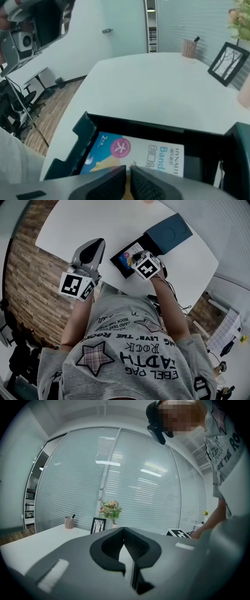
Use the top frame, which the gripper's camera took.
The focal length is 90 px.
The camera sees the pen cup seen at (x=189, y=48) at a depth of 44.0 cm.
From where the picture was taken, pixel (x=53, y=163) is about 9.1 cm away.
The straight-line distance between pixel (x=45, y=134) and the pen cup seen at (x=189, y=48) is 210.8 cm.
